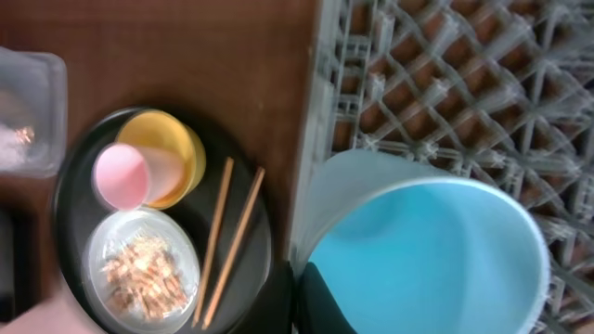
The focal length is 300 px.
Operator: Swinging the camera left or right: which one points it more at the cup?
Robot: left
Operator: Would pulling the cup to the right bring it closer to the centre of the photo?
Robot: yes
